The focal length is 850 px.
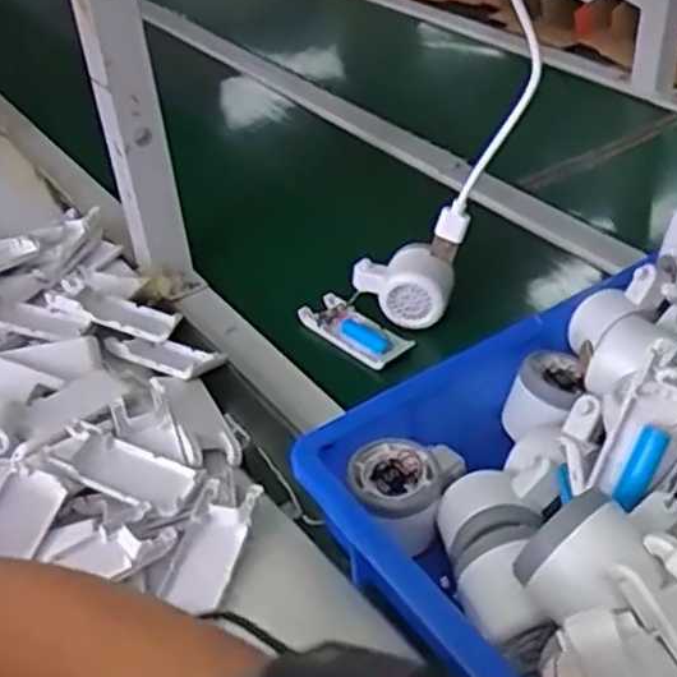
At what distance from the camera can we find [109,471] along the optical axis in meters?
0.568

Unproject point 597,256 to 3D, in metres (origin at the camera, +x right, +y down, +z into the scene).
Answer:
(0.276, -0.088, 0.893)

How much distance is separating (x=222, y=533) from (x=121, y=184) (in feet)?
1.140

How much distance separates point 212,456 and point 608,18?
37.58 inches

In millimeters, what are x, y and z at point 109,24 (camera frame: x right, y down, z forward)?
(-238, -326, 884)

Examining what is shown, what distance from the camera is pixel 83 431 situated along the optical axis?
22.96 inches

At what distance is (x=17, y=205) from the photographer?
89.0 centimetres

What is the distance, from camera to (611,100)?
1.104 meters

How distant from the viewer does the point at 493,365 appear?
580 millimetres

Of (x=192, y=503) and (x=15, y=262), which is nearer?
(x=192, y=503)

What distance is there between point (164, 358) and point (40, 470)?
6.21 inches

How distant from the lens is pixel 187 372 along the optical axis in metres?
0.657

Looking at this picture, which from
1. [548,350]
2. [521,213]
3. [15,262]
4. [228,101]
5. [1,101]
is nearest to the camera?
[548,350]

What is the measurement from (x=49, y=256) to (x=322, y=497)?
1.338 feet

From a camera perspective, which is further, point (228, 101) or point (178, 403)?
point (228, 101)

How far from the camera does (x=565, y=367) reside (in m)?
0.589

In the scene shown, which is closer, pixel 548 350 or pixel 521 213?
pixel 548 350

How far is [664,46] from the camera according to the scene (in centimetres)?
104.3

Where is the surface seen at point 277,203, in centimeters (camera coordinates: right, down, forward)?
(-9.8, -22.0, 138.1)

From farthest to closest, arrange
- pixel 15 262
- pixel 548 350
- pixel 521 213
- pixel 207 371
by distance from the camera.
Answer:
pixel 521 213, pixel 15 262, pixel 207 371, pixel 548 350

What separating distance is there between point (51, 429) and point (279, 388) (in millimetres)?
191

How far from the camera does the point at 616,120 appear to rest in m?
1.099

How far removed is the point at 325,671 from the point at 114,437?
35.3 centimetres
